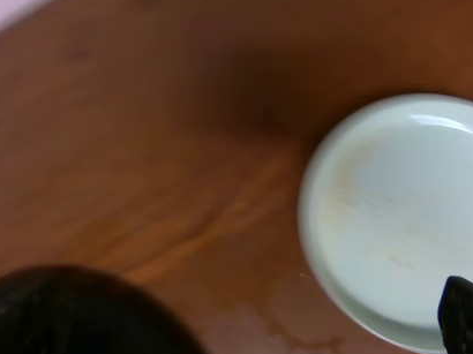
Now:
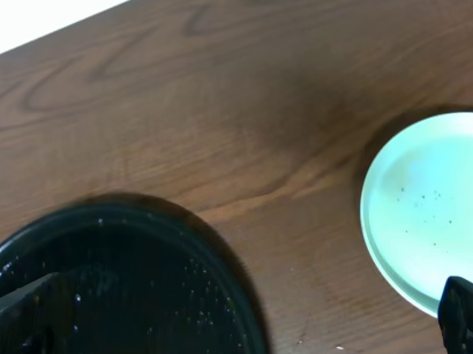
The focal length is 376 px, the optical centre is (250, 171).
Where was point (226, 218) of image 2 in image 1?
[159, 273]
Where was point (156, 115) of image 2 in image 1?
[53, 164]
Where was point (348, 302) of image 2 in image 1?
[315, 346]
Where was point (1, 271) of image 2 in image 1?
out of view
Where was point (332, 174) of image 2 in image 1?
[268, 199]
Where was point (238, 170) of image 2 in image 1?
[161, 212]
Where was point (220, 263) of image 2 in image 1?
[160, 333]
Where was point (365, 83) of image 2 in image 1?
[287, 81]
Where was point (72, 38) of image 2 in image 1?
out of view
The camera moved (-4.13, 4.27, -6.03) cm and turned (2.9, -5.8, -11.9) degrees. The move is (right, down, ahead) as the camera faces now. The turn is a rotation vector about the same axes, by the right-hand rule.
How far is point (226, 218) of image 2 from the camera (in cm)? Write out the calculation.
Match in image 1: (159, 273)
Lens distortion: small
With the camera's turn undone = (159, 273) rotated by (-2.9, 5.8, 11.9) degrees = (177, 274)
Parallax in y = 274 − 218 = 56 px
Pixels from centre = 274 − 171 = 103 px
Depth = (focal length × move down − pixels from centre × move ahead) / parallax = (376 × 4.27 − 103 × (-6.03)) / 56 = (1605.52 − (-621.09)) / 56 = 2226.61 / 56 = 39.8 cm
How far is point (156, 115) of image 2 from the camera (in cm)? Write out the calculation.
Match in image 1: (53, 164)
Lens distortion: small
With the camera's turn undone = (53, 164) rotated by (-2.9, 5.8, 11.9) degrees = (103, 148)
Parallax in x = 103 − 156 = -53 px
Pixels from centre = 103 − 250 = -147 px
Depth = (focal length × move right − pixels from centre × move ahead) / parallax = (376 × (-4.13) − (-147) × (-6.03)) / (-53) = (-1552.88 − 886.41) / (-53) = -2439.29 / (-53) = 46.0 cm
